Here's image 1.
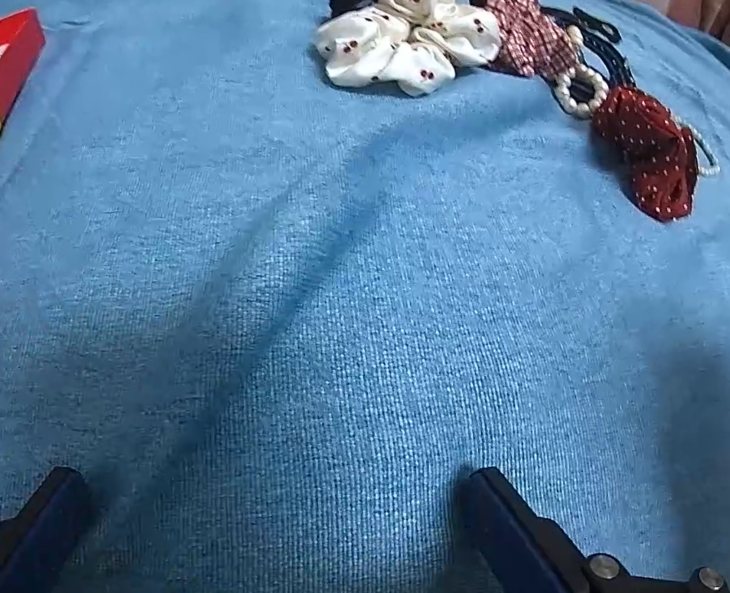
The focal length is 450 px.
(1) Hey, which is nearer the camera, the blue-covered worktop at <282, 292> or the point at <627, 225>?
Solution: The blue-covered worktop at <282, 292>.
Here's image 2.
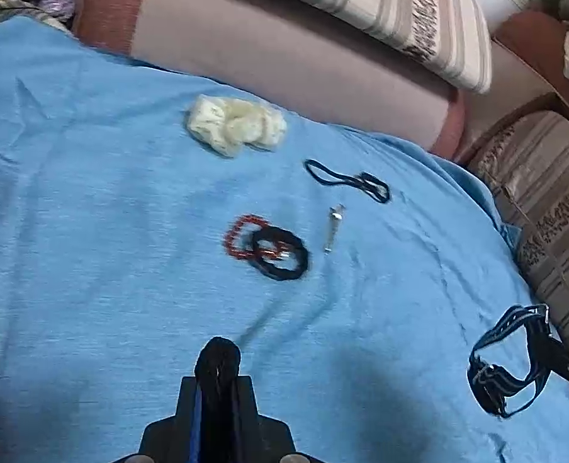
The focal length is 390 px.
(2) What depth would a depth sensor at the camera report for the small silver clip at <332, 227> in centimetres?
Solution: 44 cm.
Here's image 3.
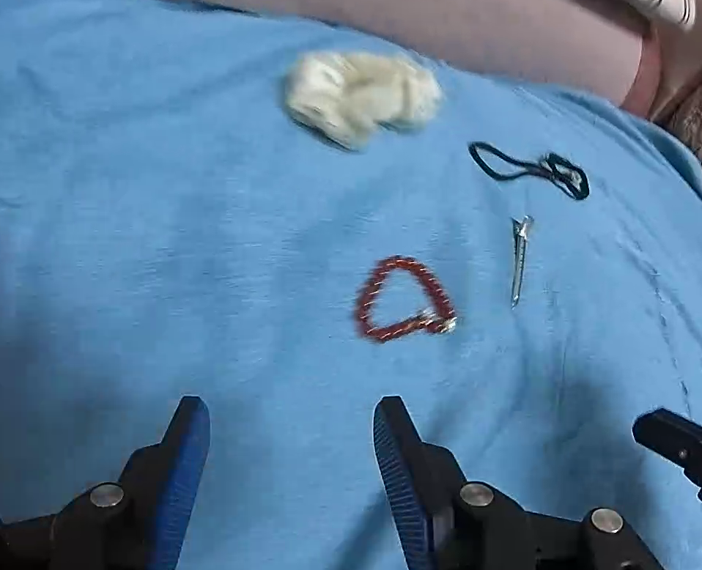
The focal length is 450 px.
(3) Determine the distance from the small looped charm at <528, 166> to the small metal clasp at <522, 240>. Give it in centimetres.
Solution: 10 cm.
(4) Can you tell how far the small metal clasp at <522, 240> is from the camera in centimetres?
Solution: 32 cm.
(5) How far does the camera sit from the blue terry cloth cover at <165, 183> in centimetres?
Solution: 24 cm.
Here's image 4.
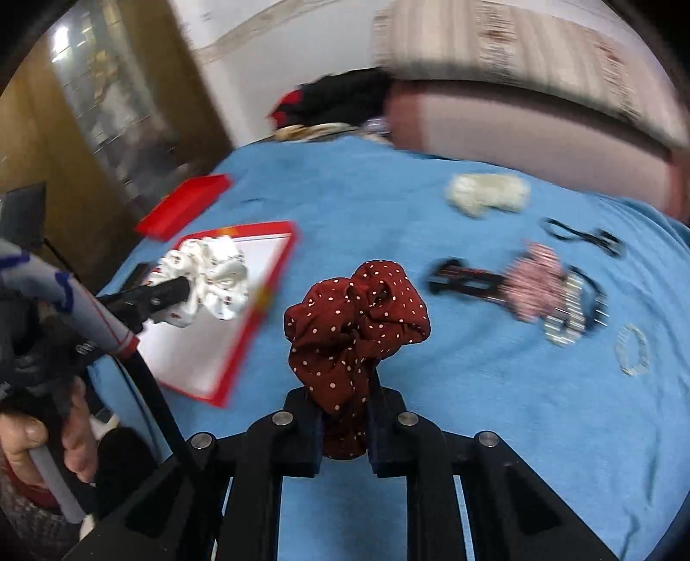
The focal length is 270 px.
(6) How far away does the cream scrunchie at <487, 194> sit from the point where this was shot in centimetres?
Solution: 31 cm.
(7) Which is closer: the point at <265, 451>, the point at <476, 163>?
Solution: The point at <265, 451>.
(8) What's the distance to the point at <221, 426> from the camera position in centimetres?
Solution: 22 cm.
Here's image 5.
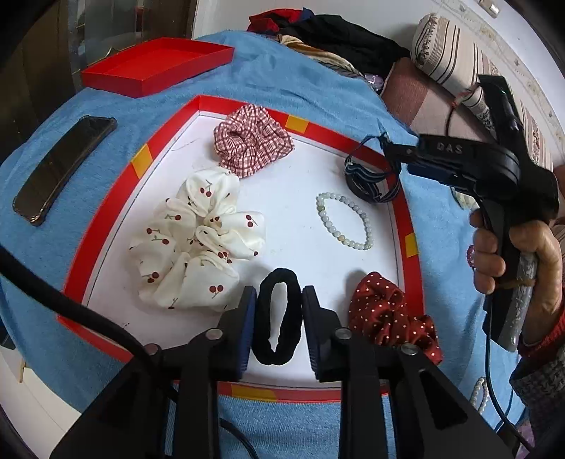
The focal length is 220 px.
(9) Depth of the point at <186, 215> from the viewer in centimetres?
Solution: 13 cm.
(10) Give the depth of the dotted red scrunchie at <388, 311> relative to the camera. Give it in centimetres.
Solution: 14 cm.
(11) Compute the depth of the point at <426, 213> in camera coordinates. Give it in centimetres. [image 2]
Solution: 58 cm.
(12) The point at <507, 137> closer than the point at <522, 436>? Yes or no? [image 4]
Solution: No.
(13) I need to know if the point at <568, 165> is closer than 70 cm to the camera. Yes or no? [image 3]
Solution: Yes.
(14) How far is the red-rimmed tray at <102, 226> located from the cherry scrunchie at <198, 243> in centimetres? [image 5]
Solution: 8 cm.
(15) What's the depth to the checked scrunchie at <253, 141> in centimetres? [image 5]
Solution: 18 cm.
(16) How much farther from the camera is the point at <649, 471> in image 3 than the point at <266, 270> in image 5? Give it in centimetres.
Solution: 10 cm.
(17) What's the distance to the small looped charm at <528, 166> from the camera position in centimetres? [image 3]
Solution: 38 cm.
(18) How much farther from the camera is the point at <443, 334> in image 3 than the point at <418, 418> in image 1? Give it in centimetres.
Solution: 14 cm.
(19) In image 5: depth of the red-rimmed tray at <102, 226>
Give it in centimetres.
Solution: 12 cm.
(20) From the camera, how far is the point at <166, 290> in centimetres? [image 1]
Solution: 13 cm.
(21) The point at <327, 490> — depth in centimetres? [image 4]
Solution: 17 cm.
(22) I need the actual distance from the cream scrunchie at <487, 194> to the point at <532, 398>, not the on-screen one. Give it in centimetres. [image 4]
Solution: 27 cm.
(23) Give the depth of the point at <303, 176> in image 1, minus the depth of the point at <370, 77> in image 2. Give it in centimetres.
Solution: -51 cm.
